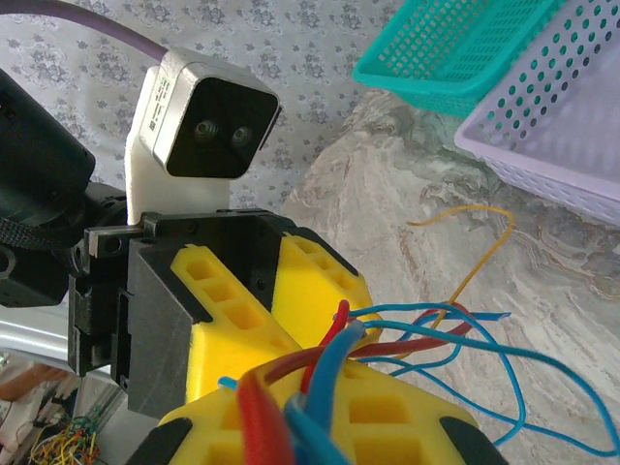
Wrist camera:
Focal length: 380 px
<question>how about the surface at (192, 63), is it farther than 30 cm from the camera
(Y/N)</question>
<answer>N</answer>
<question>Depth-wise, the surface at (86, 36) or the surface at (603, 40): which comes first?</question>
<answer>The surface at (603, 40)</answer>
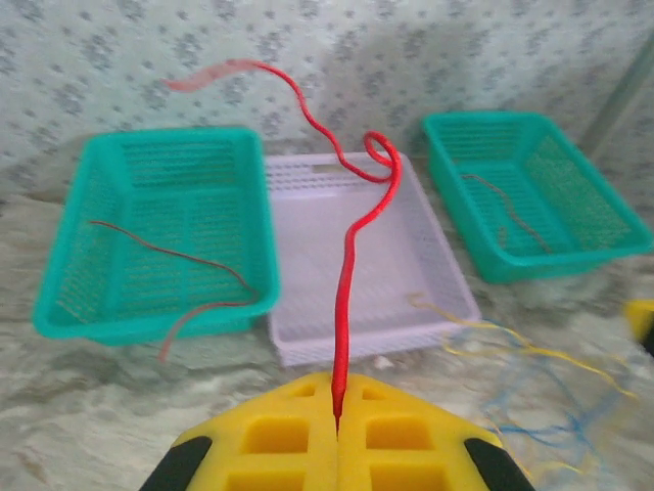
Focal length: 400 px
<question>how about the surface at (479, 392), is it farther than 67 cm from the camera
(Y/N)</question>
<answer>N</answer>
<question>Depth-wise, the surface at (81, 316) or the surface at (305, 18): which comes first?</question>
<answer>The surface at (81, 316)</answer>
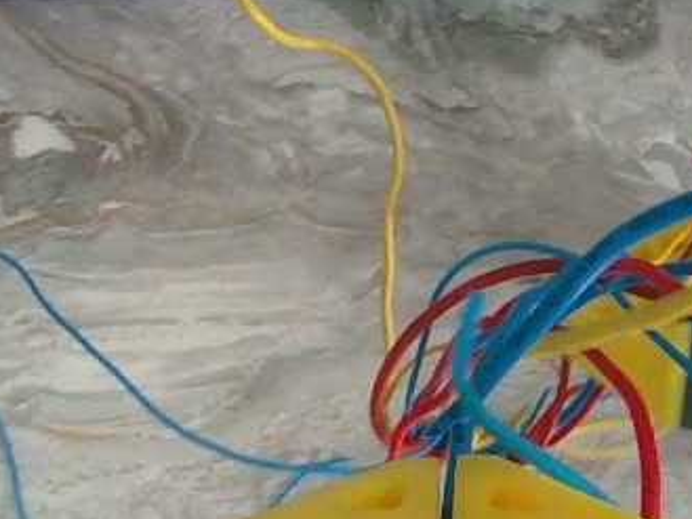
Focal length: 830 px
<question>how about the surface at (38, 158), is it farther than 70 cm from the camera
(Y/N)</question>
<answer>N</answer>
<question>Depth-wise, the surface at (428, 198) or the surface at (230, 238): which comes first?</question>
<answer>The surface at (230, 238)</answer>
